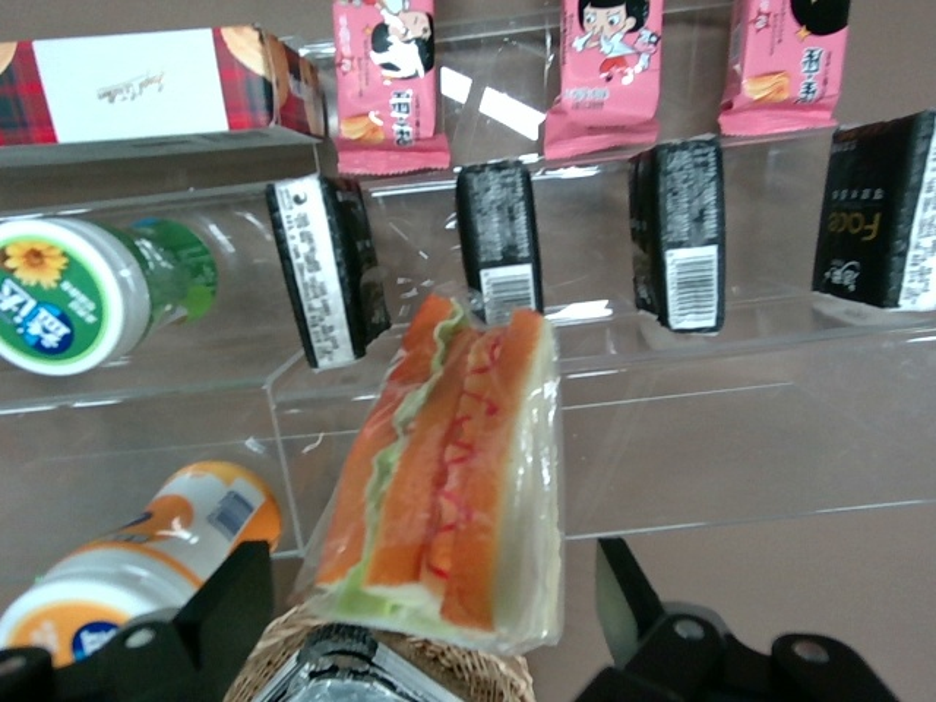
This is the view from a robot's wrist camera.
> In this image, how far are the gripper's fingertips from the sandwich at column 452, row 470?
26 millimetres.
